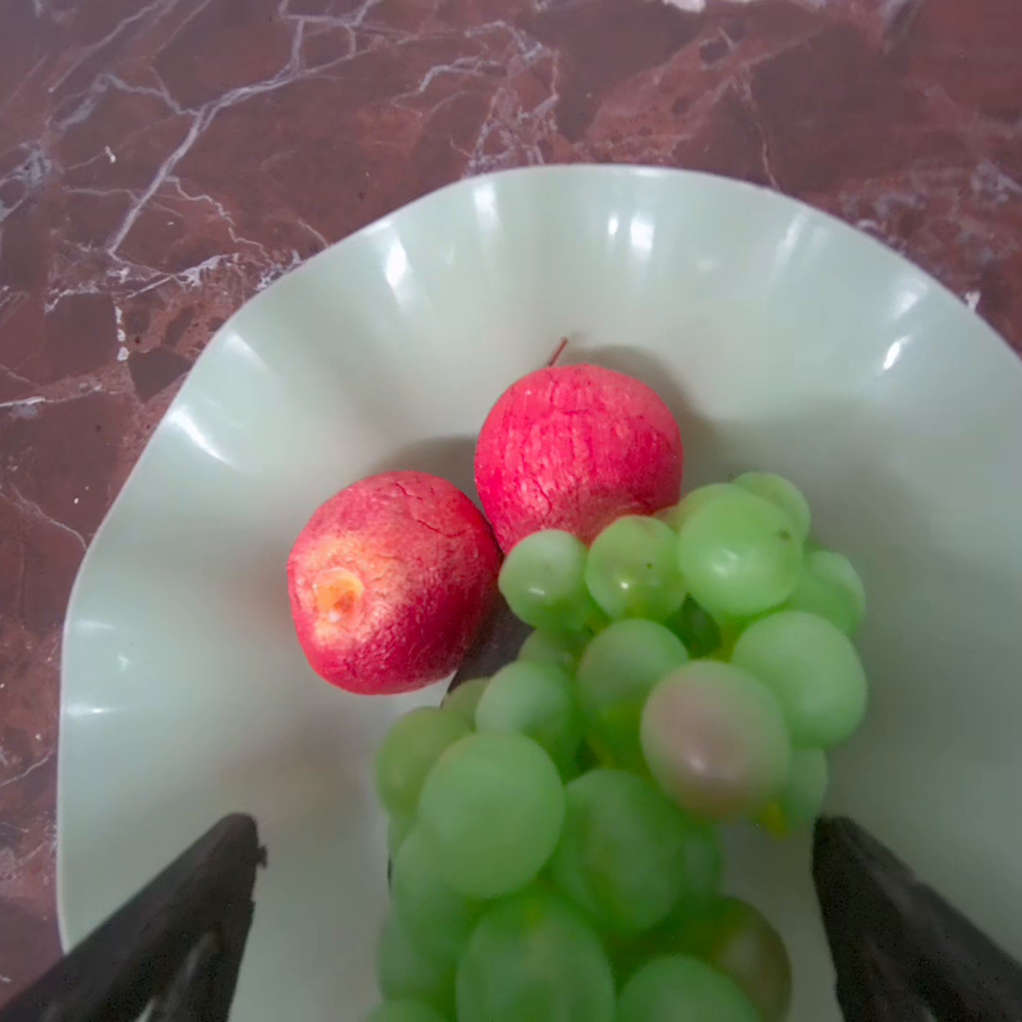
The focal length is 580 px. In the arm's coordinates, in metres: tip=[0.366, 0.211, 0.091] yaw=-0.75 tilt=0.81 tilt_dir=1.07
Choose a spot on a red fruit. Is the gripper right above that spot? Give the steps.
Red fruit: pixel (392, 562)
Where the gripper would land: (589, 786)
Error right in the image ≈ -0.037 m
Error up in the image ≈ 0.052 m
Image right, in the arm's axes = (cos(yaw), sin(yaw)) = (cos(-0.75), sin(-0.75)) = (0.732, -0.682)
Image up, in the arm's axes = (-sin(yaw), cos(yaw)) = (0.682, 0.732)
Move = error right * image right + error up * image up = -0.037 * (0.732, -0.682) + 0.052 * (0.682, 0.732) = (0.008, 0.063) m
Goal = tip + move = (0.366, 0.211) + (0.008, 0.063) = (0.374, 0.274) m
Length of the move = sqrt(0.008^2 + 0.063^2) = 0.064 m
Lined up (within 0.02 m)? 0.064 >= 0.02, so no
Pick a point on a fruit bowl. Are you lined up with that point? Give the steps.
Fruit bowl: pixel (829, 374)
Where the gripper would land: (589, 786)
Error right in the image ≈ 0.067 m
Error up in the image ≈ 0.090 m
Image right, in the arm's axes = (cos(yaw), sin(yaw)) = (cos(-0.75), sin(-0.75)) = (0.732, -0.682)
Image up, in the arm's axes = (-sin(yaw), cos(yaw)) = (0.682, 0.732)
Move = error right * image right + error up * image up = 0.067 * (0.732, -0.682) + 0.090 * (0.682, 0.732) = (0.110, 0.020) m
Goal = tip + move = (0.366, 0.211) + (0.110, 0.020) = (0.476, 0.231) m
Length of the move = sqrt(0.110^2 + 0.020^2) = 0.112 m
Lined up (within 0.02 m)? 0.112 >= 0.02, so no
